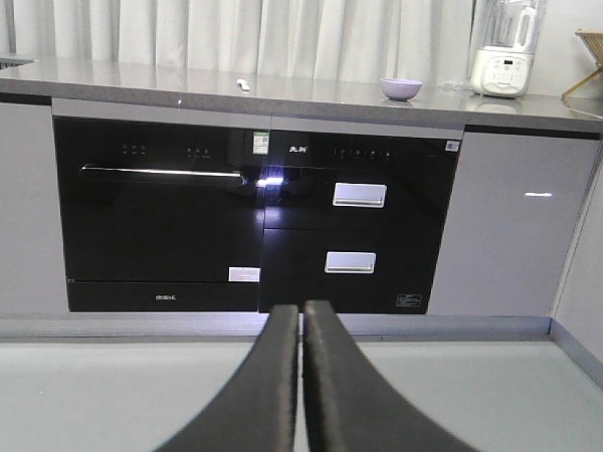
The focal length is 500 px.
Q: how far away is the surface at (x=479, y=114) from the camera in this shot
A) 1.46 m
B) 2.06 m
C) 2.92 m
D) 4.13 m
A: A)
Q: how far away is the surface at (x=254, y=37) from the camera in this shot
A) 0.56 m
B) 1.91 m
C) 0.30 m
D) 1.03 m
A: B)
Q: how far away is the surface at (x=572, y=245) from the camera in this shot
A) 1.70 m
B) 2.92 m
A: A)
Q: how far away is the surface at (x=507, y=33) from the camera in this shot
A) 1.28 m
B) 1.84 m
A: B)
Q: how far away is the surface at (x=17, y=341) from the camera in this shot
A) 3.05 m
B) 5.95 m
C) 1.57 m
A: C)
Q: how far away is the surface at (x=395, y=85) from the camera in this shot
A) 0.65 m
B) 0.99 m
C) 1.49 m
A: C)
Q: How far from the camera would you say the surface at (x=287, y=31) is?
A) 0.20 m
B) 1.92 m
C) 0.90 m
D) 0.42 m
A: B)
